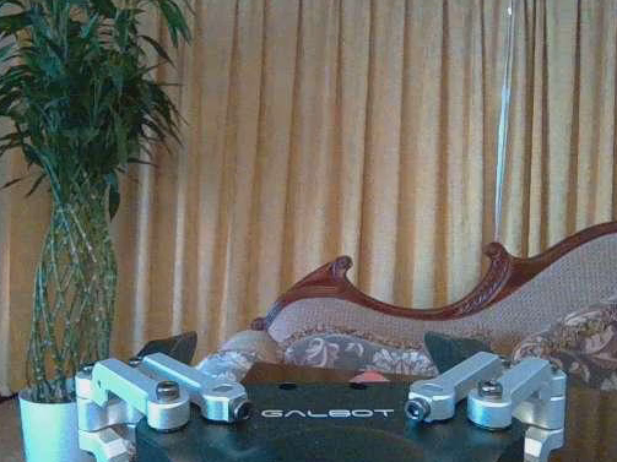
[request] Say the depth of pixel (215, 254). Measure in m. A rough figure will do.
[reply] 2.44 m or so.
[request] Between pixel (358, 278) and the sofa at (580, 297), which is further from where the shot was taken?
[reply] Pixel (358, 278) is further.
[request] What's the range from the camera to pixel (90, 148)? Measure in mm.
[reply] That's 1741 mm.
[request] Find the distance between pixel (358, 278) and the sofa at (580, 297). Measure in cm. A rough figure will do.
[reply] roughly 97 cm
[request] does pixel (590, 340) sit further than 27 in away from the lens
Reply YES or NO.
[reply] YES
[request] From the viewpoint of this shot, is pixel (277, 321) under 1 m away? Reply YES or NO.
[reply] NO
